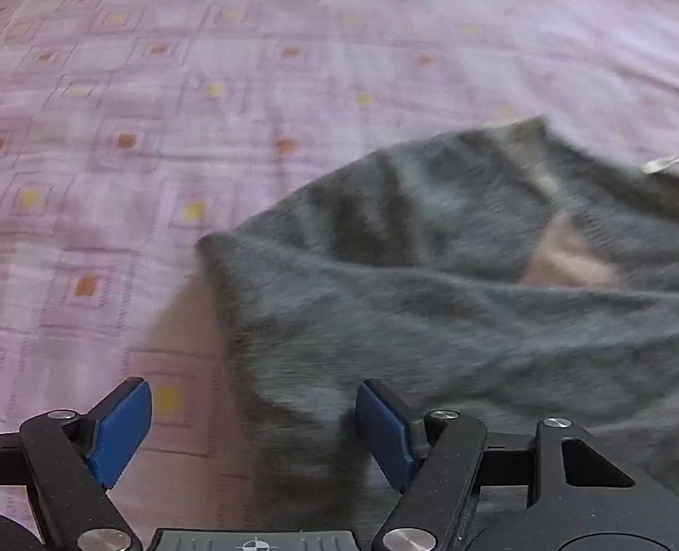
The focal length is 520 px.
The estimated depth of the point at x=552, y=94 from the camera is 27.5 cm.
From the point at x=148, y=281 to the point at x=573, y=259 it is 17.5 cm.
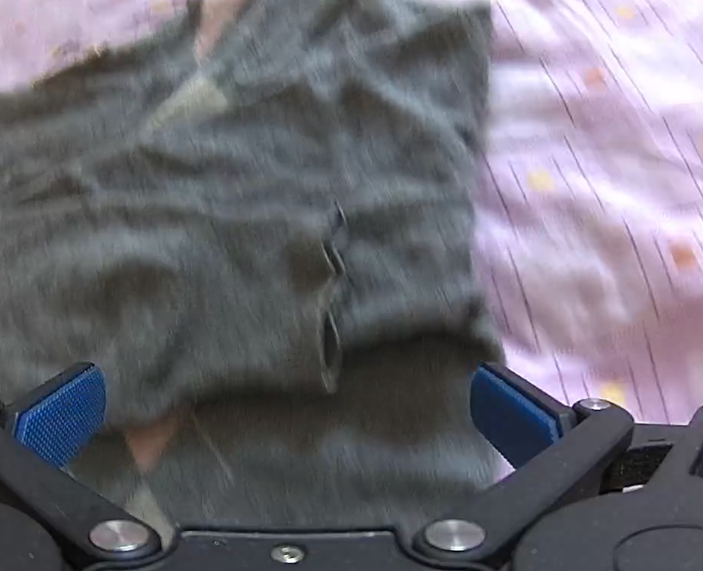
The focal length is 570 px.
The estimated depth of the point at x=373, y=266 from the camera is 19.5 cm.
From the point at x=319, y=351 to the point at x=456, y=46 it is 13.0 cm.
